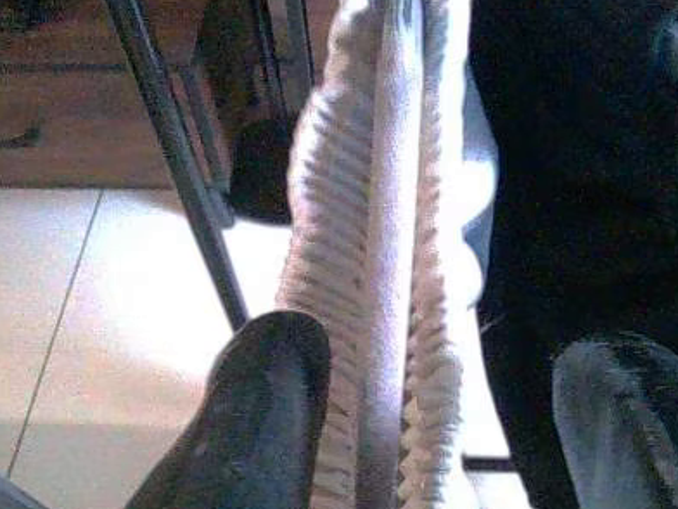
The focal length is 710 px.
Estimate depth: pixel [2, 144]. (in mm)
927
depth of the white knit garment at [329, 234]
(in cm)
13.1
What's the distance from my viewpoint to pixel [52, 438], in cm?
91.0
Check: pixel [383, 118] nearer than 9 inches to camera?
Yep.
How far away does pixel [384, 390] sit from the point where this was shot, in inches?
4.2
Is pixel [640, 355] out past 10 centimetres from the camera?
Nope.
